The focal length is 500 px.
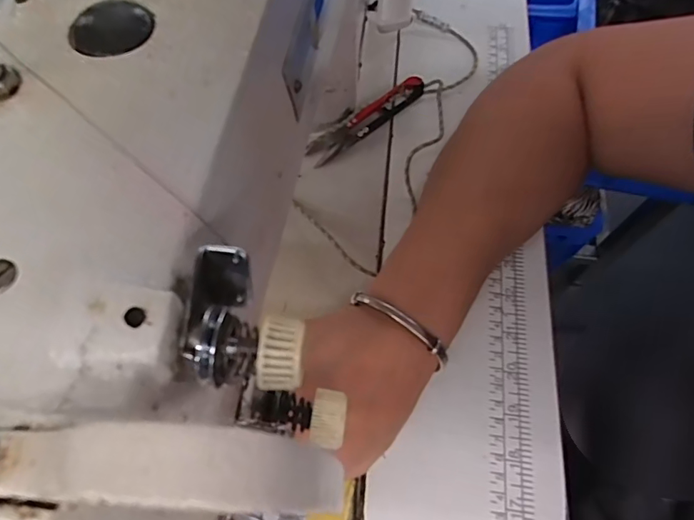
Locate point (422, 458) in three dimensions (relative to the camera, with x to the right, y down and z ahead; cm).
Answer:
(4.3, 11.4, 29.3)

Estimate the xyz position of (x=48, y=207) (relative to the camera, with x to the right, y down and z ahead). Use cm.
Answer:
(-6.2, -1.1, 10.0)

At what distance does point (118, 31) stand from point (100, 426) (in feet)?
0.32

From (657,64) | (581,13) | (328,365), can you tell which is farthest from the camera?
(581,13)

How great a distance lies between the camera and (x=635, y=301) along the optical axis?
983 mm

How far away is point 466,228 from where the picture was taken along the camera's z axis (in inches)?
11.43

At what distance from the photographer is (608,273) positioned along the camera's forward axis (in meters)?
0.99

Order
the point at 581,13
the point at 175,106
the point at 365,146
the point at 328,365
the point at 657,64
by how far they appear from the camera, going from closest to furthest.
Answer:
1. the point at 175,106
2. the point at 328,365
3. the point at 657,64
4. the point at 365,146
5. the point at 581,13

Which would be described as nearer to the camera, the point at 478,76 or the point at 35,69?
the point at 35,69

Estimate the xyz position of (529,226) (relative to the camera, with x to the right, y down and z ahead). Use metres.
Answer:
(0.112, -0.021, 0.315)

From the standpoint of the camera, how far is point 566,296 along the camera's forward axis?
1124mm

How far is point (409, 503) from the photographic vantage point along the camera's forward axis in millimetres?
282

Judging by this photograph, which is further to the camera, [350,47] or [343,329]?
[350,47]

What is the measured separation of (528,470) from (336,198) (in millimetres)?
212

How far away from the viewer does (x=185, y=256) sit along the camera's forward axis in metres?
0.11

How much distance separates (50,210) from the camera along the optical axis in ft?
0.33

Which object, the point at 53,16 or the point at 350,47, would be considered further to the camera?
the point at 350,47

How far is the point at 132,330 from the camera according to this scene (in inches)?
3.66

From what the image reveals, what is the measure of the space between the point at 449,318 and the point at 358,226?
0.361ft

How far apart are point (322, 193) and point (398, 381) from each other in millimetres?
165

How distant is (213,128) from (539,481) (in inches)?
10.61

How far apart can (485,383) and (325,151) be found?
201mm

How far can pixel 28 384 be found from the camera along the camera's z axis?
0.284 feet
